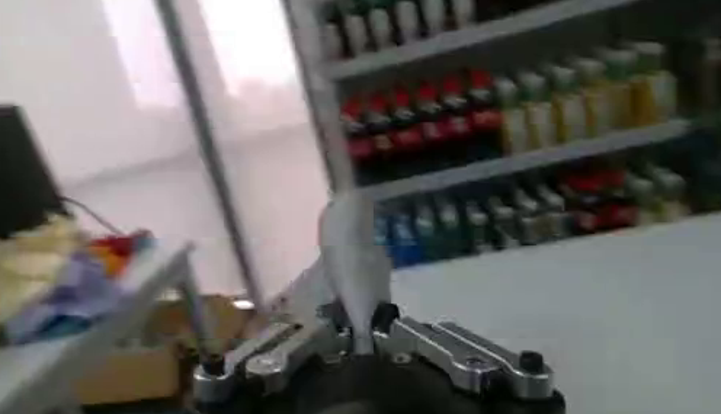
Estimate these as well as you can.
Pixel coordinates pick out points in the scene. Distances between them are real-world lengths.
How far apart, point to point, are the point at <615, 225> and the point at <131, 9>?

Approx. 1.97 m.

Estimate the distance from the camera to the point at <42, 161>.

Approx. 1.06 m.

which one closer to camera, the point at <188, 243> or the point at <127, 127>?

The point at <188, 243>.

